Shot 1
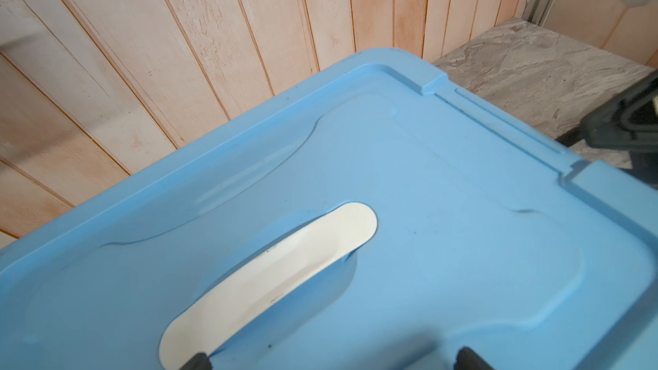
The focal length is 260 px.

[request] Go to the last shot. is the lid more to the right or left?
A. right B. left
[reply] A
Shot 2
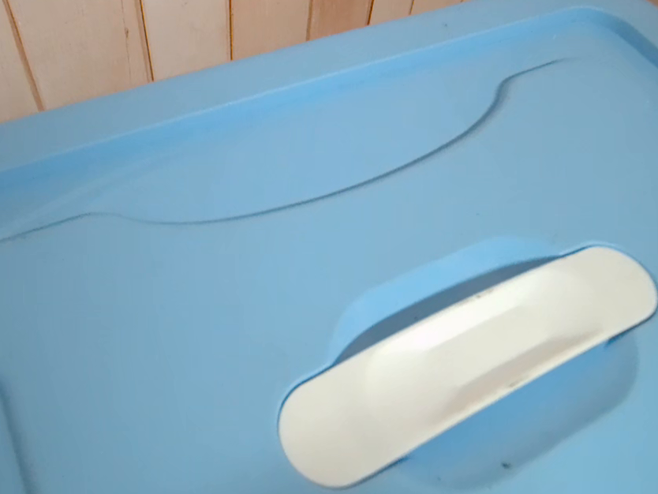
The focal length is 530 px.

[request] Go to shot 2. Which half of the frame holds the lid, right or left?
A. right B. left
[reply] B
